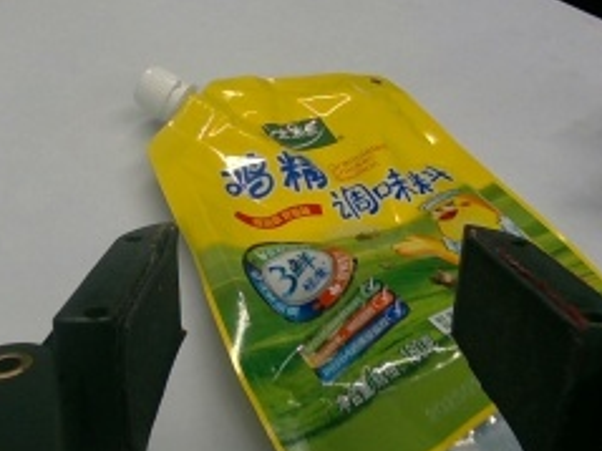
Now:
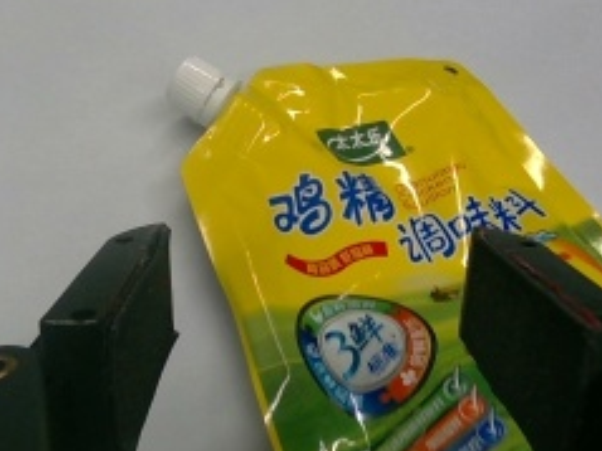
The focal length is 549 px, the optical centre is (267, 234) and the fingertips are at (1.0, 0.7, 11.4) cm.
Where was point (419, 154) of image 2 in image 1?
[348, 141]
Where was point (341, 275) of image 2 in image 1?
[283, 228]
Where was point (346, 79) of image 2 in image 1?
[287, 87]
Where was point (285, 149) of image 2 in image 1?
[234, 137]
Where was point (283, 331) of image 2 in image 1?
[231, 259]
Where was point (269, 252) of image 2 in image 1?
[221, 209]
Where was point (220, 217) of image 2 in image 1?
[180, 185]
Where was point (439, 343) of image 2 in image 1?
[359, 264]
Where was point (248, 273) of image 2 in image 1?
[203, 223]
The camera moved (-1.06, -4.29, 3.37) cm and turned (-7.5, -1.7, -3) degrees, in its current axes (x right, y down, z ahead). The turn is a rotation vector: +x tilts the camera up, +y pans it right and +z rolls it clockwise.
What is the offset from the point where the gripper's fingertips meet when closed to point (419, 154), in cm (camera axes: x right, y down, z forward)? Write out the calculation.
Same point in image 1: (348, 141)
Lens distortion: small
Without the rotation = (348, 141) rotated by (7.5, 1.7, 3) degrees = (374, 69)
Shift in y = 69 − 154 = -85 px
Pixels from centre = 69 − 234 = -165 px
Depth = (focal length × move down − pixels from centre × move ahead) / shift = (549 × (-4.29) − (-165) × 3.37) / (-85) = (-2355.21 − (-556.05)) / (-85) = -1799.16 / (-85) = 21.2 cm
Right of the camera = (x − centre x) × depth / focal length = (419 − 267) × 21.2 / 549 = 5.9 cm
Down from the camera = (y − centre y) × depth / focal length = (154 − 234) × 21.2 / 549 = -3.1 cm
Offset = (right, down, depth) − fingertips = (5.9, -3.1, 21.2) − (1.0, 0.7, 11.4) = (4.9, -3.8, 9.8) cm
Between the fingers? no
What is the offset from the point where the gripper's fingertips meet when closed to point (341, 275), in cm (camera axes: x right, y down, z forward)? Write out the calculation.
Same point in image 1: (283, 228)
Lens distortion: small
Without the rotation = (283, 228) rotated by (7.5, 1.7, 3) degrees = (302, 157)
Shift in y = 157 − 275 = -118 px
Pixels from centre = 157 − 234 = -77 px
Depth = (focal length × move down − pixels from centre × move ahead) / shift = (549 × (-4.29) − (-77) × 3.37) / (-118) = (-2355.21 − (-259.49)) / (-118) = -2095.72 / (-118) = 17.8 cm
Right of the camera = (x − centre x) × depth / focal length = (341 − 267) × 17.8 / 549 = 2.4 cm
Down from the camera = (y − centre y) × depth / focal length = (275 − 234) × 17.8 / 549 = 1.3 cm
Offset = (right, down, depth) − fingertips = (2.4, 1.3, 17.8) − (1.0, 0.7, 11.4) = (1.4, 0.6, 6.4) cm
Between the fingers? no
